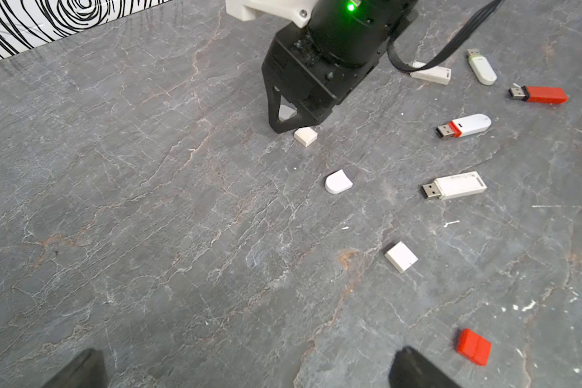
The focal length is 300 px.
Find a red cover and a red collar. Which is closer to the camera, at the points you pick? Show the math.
Red cover: pixel (474, 346), depth ≈ 21.1 cm
Red collar: pixel (465, 126), depth ≈ 30.9 cm
Comparison: 21.1 < 30.9
Answer: red cover
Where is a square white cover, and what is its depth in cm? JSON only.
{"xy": [401, 256], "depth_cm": 24.4}
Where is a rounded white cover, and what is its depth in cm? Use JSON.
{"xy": [338, 181], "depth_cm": 28.2}
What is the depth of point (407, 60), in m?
0.374
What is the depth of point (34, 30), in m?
0.432
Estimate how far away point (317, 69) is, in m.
0.223
